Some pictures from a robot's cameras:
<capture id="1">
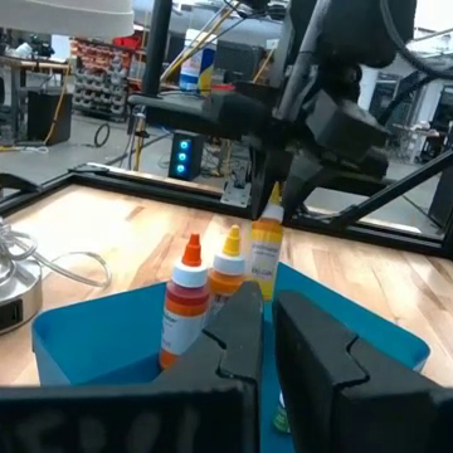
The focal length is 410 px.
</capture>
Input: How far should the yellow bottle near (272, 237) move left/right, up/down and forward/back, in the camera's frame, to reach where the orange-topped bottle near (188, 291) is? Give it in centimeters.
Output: 7 cm left, then 4 cm down, then 7 cm back
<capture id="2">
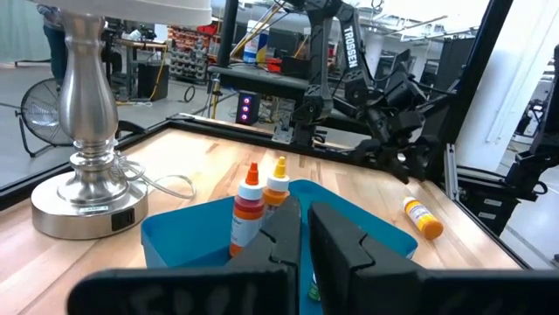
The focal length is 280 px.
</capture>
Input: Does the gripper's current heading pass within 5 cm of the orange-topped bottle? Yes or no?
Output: No
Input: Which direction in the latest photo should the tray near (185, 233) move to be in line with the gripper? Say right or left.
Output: Right
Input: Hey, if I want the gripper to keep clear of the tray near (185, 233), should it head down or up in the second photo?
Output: Up
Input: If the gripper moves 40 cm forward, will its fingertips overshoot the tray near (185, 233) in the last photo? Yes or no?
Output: Yes
